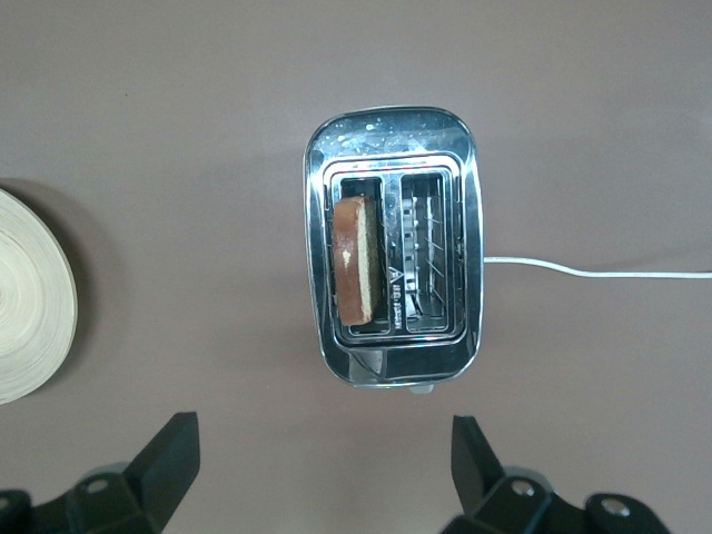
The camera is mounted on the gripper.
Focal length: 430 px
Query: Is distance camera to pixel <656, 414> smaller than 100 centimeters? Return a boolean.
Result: True
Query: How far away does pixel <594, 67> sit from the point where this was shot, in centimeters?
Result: About 52.0 centimeters
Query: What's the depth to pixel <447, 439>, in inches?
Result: About 23.7 inches
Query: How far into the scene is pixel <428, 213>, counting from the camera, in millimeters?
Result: About 408 millimeters
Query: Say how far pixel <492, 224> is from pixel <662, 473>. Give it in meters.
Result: About 0.434 meters
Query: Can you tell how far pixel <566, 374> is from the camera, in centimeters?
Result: About 58.2 centimeters
